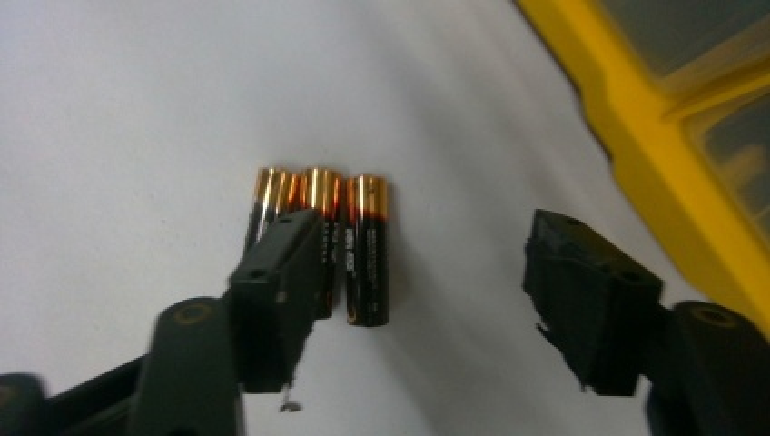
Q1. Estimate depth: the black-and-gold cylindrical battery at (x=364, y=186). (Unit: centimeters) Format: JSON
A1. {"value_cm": 13.2}

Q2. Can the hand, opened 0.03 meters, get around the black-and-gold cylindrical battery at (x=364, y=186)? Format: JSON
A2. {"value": true}

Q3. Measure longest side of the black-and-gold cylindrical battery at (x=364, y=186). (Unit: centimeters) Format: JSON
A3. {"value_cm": 5.0}

